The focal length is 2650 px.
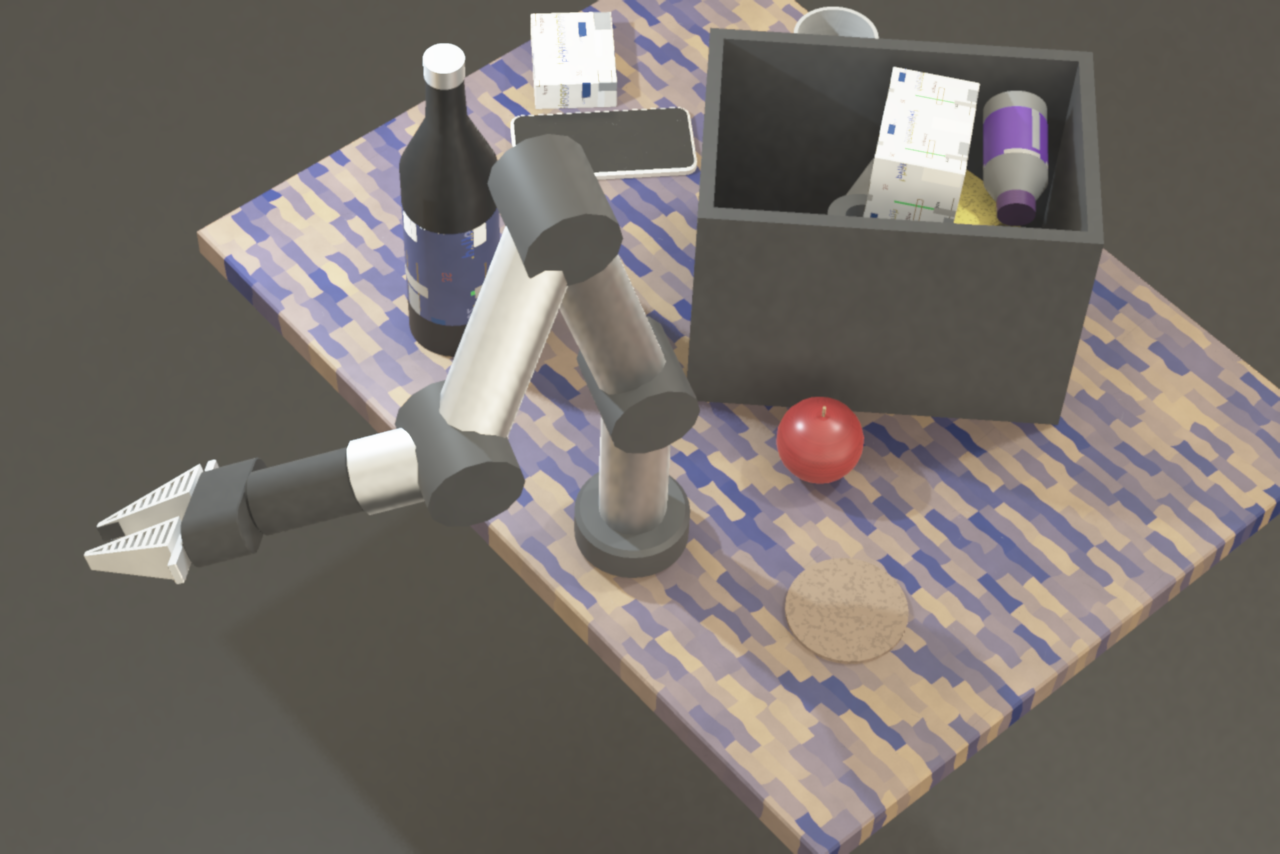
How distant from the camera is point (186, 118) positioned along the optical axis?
10.902 feet

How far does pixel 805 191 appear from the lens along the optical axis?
2.205 metres

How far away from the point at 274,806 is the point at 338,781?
7.1cm

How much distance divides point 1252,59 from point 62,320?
1549mm

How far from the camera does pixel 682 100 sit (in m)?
2.335

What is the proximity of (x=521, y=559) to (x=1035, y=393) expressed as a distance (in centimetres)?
42.8

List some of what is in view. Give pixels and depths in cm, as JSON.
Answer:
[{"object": "coaster", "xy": [846, 611], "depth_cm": 200.8}, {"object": "bottle", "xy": [1015, 154], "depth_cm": 203.7}]

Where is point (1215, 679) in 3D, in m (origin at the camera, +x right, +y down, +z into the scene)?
(0.622, 0.273, 2.862)

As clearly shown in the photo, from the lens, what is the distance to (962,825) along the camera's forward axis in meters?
2.746

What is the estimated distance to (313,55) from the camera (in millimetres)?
3396

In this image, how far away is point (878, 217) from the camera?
6.594 feet

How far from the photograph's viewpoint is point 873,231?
77.05 inches

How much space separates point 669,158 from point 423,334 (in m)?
0.289

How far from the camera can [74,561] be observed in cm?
291.4

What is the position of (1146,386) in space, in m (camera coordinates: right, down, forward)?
(0.412, -0.033, 2.154)

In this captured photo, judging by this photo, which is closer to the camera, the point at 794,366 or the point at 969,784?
the point at 794,366

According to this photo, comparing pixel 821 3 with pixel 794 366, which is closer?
pixel 794 366

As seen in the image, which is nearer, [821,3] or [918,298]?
[918,298]
